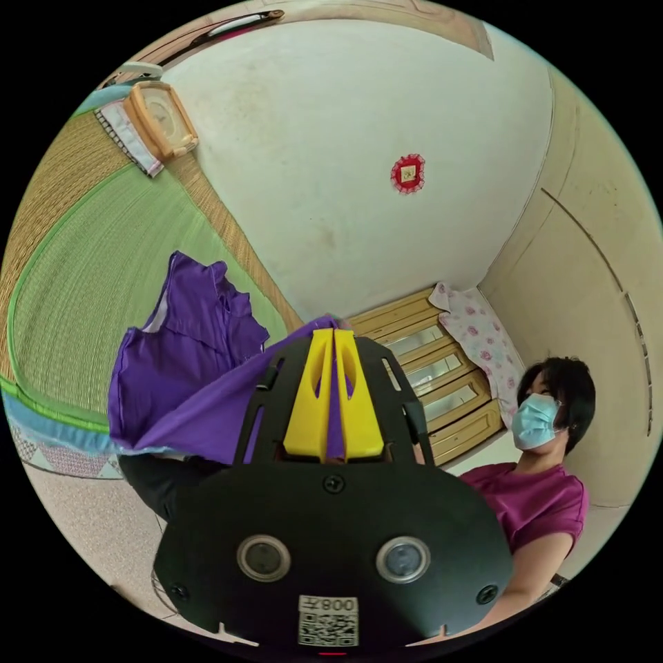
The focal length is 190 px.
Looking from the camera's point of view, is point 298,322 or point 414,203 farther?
point 298,322

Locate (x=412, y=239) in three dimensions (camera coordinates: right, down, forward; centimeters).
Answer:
(86.6, -107.5, 188.4)

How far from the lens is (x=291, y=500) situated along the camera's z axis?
0.043 metres

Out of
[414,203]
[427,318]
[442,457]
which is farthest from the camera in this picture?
[427,318]

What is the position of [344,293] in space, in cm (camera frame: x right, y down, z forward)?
(13.8, -55.6, 242.9)

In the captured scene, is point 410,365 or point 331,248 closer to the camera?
point 331,248

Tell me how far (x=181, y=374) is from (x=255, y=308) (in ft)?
2.689

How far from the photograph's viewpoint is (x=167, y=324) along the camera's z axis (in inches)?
16.00

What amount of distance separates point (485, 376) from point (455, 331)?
2.587 feet

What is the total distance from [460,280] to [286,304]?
123.95 inches

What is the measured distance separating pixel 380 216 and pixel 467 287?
300.0 cm

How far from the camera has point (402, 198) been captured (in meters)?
1.388

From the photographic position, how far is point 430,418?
2.276m

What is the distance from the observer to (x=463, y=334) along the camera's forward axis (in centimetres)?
246.1

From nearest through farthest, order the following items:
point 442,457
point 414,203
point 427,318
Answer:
point 414,203 < point 442,457 < point 427,318

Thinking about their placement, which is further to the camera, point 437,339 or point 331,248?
point 437,339

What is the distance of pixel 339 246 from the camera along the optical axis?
1.714m

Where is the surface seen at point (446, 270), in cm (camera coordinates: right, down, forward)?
(175.8, -105.1, 263.9)

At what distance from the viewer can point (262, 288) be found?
1388 mm

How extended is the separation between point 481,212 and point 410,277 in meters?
1.327

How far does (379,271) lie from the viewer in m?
2.243

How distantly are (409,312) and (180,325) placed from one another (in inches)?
112.75

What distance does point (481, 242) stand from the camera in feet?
7.237
